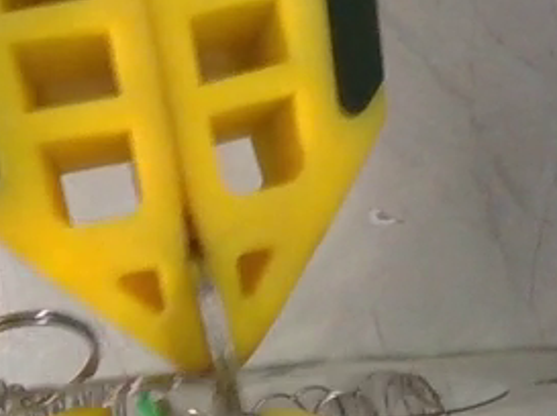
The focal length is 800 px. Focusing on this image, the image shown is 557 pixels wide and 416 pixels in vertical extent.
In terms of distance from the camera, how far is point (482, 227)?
0.281 metres

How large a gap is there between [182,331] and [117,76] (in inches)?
1.24

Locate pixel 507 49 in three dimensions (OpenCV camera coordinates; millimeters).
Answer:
(82, -58, 301)

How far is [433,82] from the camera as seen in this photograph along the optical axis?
297 millimetres

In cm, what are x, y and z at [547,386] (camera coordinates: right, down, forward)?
(8.3, 5.5, 26.6)

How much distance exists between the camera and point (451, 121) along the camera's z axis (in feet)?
0.958

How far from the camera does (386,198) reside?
0.284 metres

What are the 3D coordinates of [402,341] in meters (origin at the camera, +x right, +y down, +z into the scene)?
(0.039, 0.042, 0.269)

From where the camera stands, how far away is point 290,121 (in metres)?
0.094

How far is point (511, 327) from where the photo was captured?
27.1cm

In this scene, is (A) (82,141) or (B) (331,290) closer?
(A) (82,141)

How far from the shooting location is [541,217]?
282 mm

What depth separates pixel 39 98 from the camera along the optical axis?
91 mm

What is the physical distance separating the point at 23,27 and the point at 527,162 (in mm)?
235

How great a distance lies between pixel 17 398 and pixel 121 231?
0.194 m

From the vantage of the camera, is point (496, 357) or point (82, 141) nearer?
point (82, 141)

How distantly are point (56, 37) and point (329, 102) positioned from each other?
0.032 metres

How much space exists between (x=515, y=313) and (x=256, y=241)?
19.6 centimetres

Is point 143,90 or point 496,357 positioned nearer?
point 143,90

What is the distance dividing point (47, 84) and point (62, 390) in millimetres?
192

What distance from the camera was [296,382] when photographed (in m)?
0.265
